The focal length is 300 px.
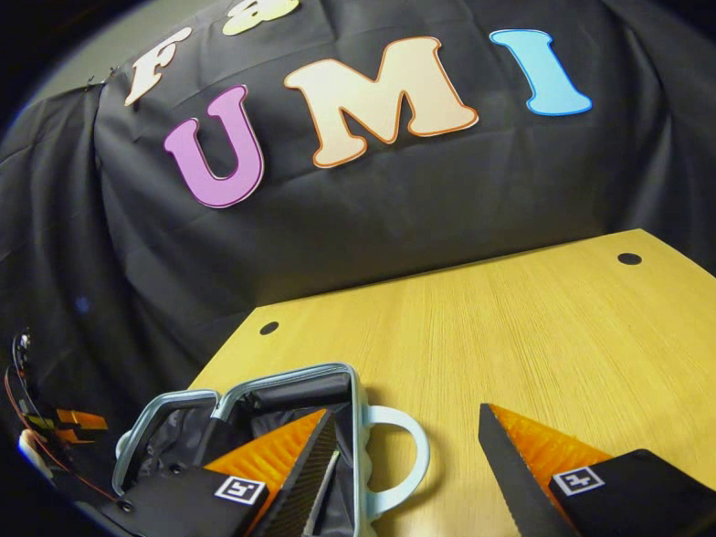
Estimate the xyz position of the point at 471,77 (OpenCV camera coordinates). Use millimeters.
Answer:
(218, -479, 463)

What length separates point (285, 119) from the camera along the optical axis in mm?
570

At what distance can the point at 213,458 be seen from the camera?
0.276 m

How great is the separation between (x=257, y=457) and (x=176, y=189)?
825 mm

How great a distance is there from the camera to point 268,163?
62.1 cm

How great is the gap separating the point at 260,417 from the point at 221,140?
0.684 metres

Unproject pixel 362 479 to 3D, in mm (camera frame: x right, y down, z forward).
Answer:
(-6, 226, 209)

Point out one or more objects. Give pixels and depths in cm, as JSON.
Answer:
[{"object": "wooden table", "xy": [547, 343], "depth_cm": 35.6}]

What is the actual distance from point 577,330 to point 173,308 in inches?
44.13

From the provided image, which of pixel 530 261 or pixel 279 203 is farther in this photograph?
pixel 279 203

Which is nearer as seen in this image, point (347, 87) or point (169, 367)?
point (347, 87)

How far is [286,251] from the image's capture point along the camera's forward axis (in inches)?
28.54

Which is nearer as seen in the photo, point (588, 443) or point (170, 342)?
point (588, 443)

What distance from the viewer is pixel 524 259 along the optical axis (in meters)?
0.593

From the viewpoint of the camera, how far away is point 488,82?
1.508 ft

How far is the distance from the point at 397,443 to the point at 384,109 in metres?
0.676

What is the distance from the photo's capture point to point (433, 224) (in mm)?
632

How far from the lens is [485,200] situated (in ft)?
1.913
